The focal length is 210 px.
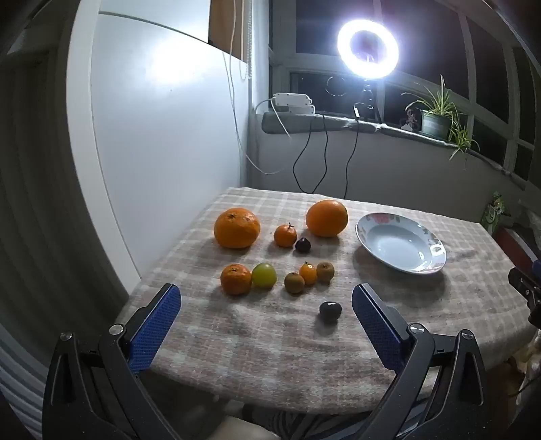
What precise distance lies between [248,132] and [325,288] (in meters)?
0.636

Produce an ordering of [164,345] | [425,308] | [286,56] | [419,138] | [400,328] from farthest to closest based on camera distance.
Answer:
1. [286,56]
2. [419,138]
3. [425,308]
4. [164,345]
5. [400,328]

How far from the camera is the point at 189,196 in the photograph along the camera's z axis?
41.1 centimetres

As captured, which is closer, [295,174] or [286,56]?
[295,174]

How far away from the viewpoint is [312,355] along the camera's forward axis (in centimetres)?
17.6

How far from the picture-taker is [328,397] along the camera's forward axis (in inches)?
5.35

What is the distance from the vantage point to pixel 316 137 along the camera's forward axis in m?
0.663

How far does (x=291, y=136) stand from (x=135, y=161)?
0.561 m

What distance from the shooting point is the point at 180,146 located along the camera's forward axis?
0.349 metres

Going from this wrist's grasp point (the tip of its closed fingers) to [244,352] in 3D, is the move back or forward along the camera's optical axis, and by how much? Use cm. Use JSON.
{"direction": "forward", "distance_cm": 5.0}

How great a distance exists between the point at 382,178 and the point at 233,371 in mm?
774

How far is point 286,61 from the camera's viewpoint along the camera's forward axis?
3.598ft

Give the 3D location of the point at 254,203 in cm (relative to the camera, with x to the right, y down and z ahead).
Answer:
(-2.7, -4.8, 46.8)

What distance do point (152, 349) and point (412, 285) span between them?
32.0 centimetres

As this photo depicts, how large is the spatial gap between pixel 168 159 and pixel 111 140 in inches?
5.24

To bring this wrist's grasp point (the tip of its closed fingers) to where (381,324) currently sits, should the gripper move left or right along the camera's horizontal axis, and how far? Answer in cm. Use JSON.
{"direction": "right", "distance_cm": 4.9}

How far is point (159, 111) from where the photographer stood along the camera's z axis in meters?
0.268

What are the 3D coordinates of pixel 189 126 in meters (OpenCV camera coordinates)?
(-0.154, -0.197, 0.362)

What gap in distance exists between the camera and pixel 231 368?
6.48 inches

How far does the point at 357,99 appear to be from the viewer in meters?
1.185

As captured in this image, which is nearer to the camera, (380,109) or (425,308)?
(425,308)

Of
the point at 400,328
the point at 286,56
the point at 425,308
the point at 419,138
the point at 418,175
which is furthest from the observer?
the point at 286,56

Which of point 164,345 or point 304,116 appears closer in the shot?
point 164,345

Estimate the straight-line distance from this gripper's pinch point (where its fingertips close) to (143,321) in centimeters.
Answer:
8.0

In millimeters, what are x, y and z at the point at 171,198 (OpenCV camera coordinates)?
(-174, -49, 350)

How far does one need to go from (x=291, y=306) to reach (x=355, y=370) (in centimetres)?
10.8

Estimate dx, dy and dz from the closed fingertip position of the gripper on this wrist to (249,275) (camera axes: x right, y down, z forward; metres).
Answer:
(-0.021, 0.026, 0.119)
